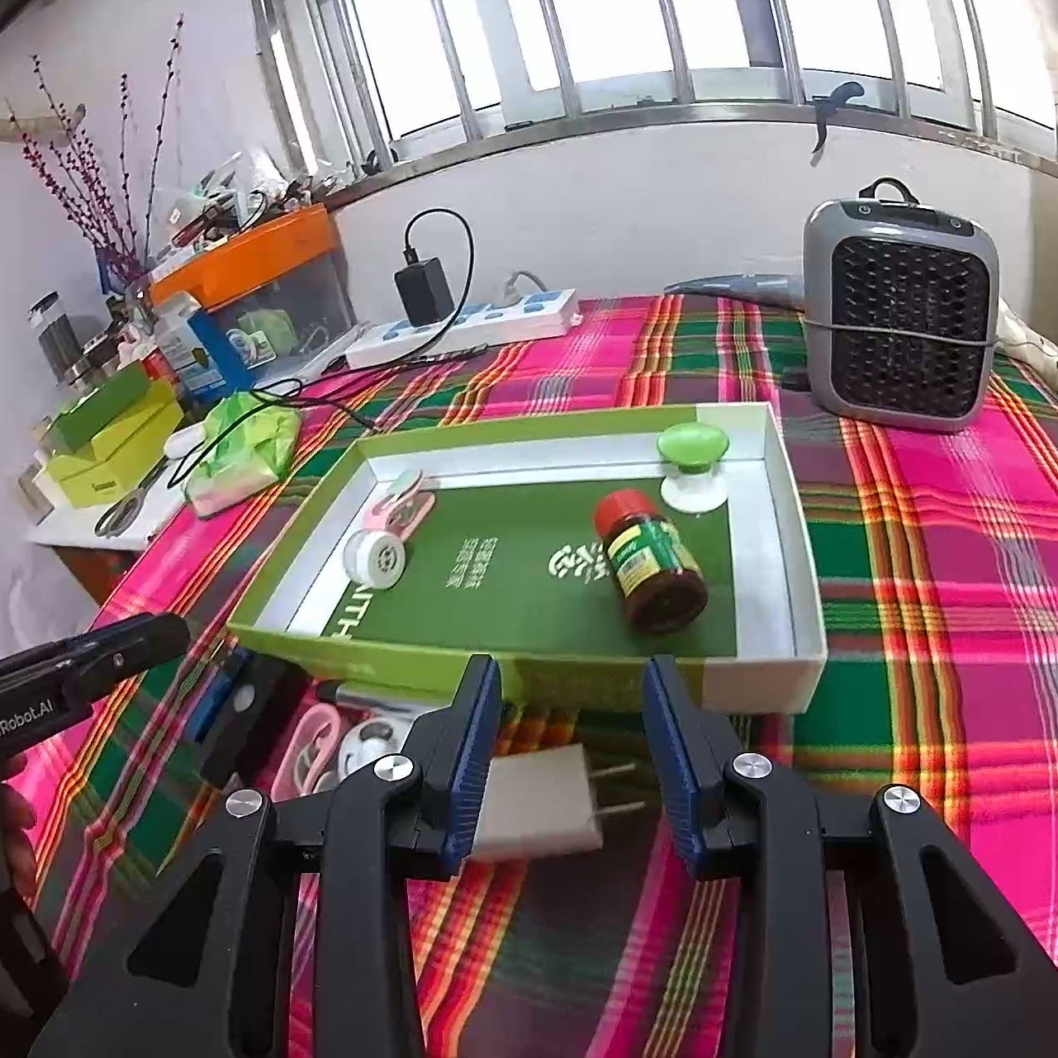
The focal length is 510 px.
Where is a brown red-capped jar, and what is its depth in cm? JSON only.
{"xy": [649, 563], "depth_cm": 17.5}
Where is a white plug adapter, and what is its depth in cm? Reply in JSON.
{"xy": [542, 803], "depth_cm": 13.3}
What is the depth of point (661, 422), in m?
0.25
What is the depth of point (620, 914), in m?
0.12
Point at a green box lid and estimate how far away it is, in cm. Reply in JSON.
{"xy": [804, 600], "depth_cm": 16.2}
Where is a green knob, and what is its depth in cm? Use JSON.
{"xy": [693, 464], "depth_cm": 21.5}
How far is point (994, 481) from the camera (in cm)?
20.4
